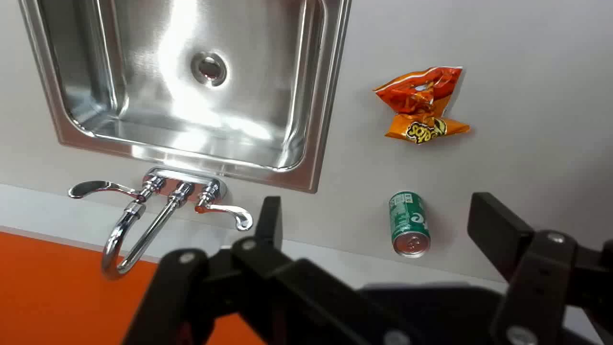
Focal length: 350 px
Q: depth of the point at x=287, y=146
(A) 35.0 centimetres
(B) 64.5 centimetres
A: B
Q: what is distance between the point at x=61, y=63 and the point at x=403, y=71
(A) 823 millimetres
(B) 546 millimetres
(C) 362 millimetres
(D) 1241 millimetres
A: B
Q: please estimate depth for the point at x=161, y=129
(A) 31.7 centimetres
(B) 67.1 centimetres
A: B
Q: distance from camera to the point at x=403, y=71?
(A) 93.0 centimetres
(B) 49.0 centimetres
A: B
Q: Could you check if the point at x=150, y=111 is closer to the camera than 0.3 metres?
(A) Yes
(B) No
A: B
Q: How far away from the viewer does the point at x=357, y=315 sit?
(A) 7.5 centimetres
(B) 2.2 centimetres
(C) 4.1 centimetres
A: A
